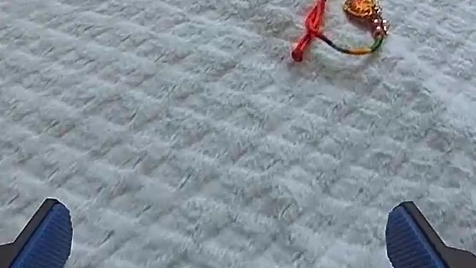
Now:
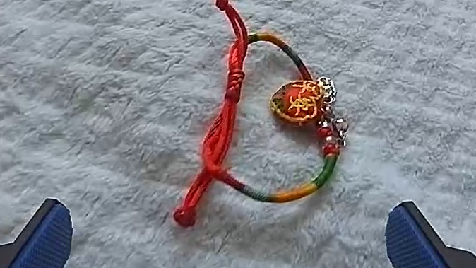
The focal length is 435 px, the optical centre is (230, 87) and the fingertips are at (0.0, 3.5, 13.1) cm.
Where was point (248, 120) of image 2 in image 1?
[330, 13]
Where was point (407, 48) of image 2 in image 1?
out of view
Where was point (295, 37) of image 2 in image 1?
out of view
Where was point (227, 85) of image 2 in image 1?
out of view
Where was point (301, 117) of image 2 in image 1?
[362, 13]
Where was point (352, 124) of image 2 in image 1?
[391, 27]
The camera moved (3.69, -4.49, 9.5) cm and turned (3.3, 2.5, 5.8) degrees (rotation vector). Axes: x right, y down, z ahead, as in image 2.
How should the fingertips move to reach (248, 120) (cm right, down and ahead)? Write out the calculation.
In image 1: (330, 13)
Lens distortion: small
Corrected for the turn = (330, 13) rotated by (-3.3, -2.5, -5.8) degrees = (303, 30)
Parallax in y = 30 - 120 = -90 px
Pixels from centre = 30 - 87 = -57 px
Depth = (focal length · move down - pixels from centre · move ahead) / parallax = (435 · (-4.49) - (-57) · 9.5) / (-90) = (-1953.15 - (-541.5)) / (-90) = -1411.65 / (-90) = 15.7 cm
Right of the camera = (x - centre x) · depth / focal length = (248 - 230) · 15.7 / 435 = 0.6 cm
Down from the camera = (y - centre y) · depth / focal length = (120 - 87) · 15.7 / 435 = 1.2 cm
From the fingertips = (right, down, depth) - fingertips = (0.6, 1.2, 15.7) - (0.0, 3.5, 13.1) = (0.6, -2.3, 2.6) cm
Between the fingers? no
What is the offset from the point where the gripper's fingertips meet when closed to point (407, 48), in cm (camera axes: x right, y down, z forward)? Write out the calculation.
In image 1: out of view, so can't triangulate
Estimated depth ≈ 18.6 cm
Right of the camera ≈ 8.0 cm
Down from the camera ≈ -1.8 cm
From the fingertips = (right, down, depth) - fingertips = (8.0, -1.8, 18.6) - (0.0, 3.5, 13.1) = (8.0, -5.3, 5.5) cm
Between the fingers? no
